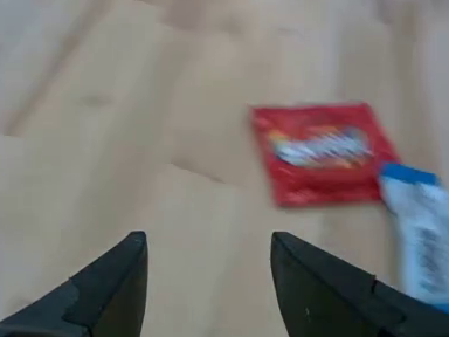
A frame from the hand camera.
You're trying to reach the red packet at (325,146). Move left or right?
Right.

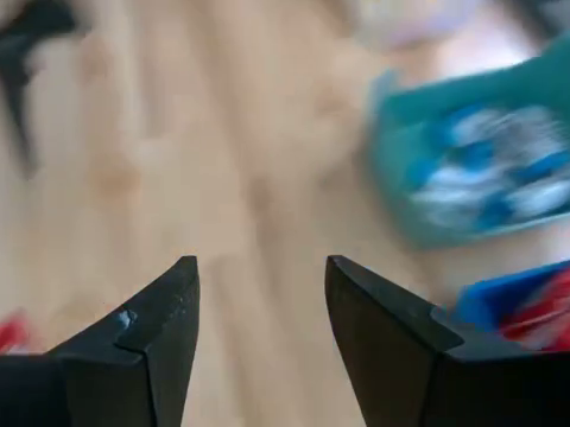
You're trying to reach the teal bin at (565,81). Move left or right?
Right.

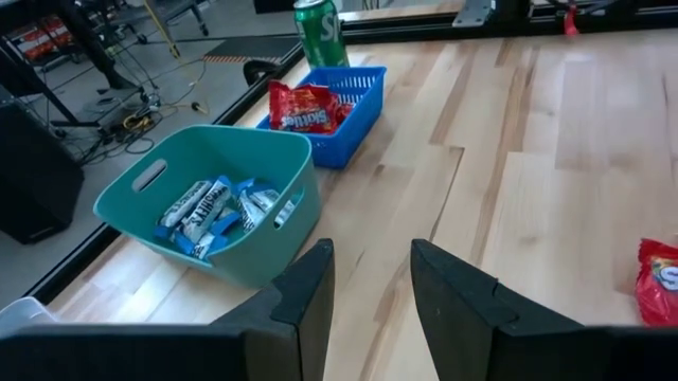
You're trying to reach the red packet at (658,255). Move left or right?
Right.

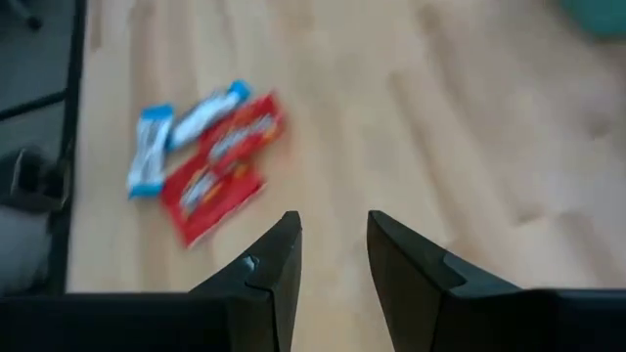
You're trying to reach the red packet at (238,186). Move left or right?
Left.

